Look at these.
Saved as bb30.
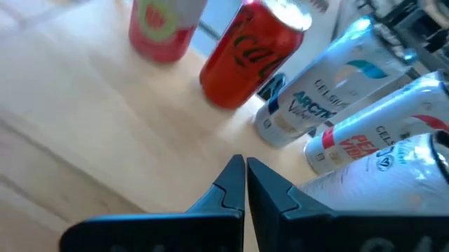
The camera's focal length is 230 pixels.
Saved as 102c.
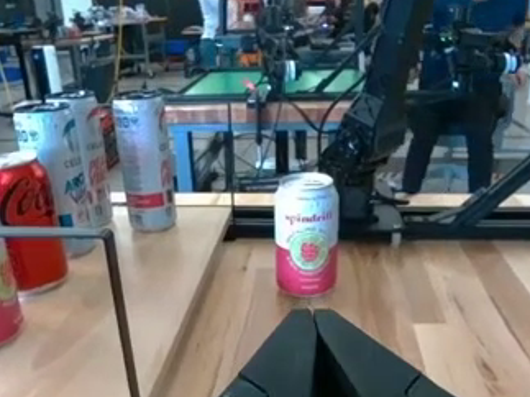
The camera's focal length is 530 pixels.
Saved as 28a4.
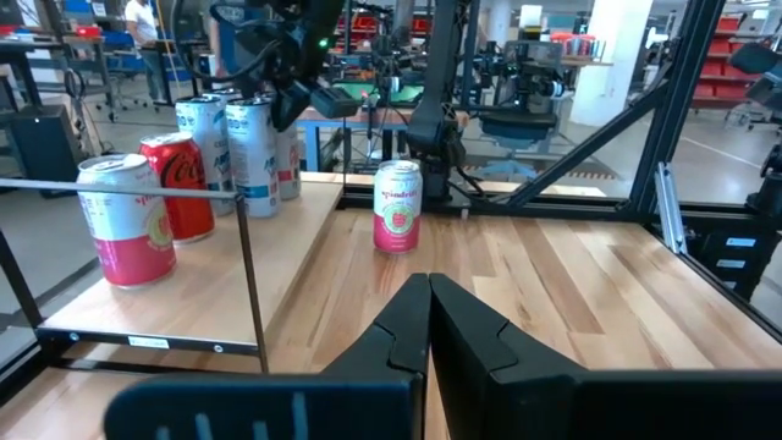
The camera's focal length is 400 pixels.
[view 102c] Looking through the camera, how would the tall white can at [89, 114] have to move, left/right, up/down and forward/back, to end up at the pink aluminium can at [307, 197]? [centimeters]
Right by 23.5 cm, down by 9.8 cm and back by 6.5 cm.
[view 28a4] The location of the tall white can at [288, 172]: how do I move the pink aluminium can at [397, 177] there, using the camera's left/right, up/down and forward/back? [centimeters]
Left by 16.5 cm, up by 1.8 cm and forward by 8.9 cm.
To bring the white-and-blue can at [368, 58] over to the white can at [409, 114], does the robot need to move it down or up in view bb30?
Down.
